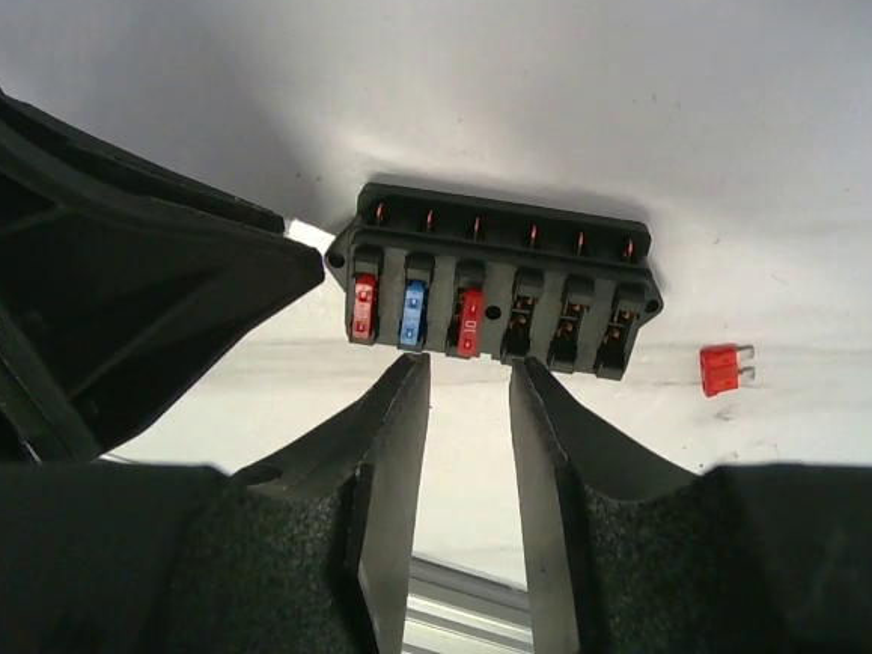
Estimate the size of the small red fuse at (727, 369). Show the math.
Physical size ~ 1.8 cm
Edge pixels: (727, 344), (727, 391)
Size in pixels = 391 - 344 = 47 px
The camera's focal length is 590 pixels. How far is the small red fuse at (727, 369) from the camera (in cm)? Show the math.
Distance = focal length * physical size / size in pixels = 590 * 1.8 / 47 = 22.6 cm
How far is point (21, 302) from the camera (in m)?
0.107
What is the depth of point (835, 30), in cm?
15.8
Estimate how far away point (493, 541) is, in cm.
27.3
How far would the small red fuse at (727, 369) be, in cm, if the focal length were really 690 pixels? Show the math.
Distance = focal length * physical size / size in pixels = 690 * 1.8 / 47 = 26.4 cm
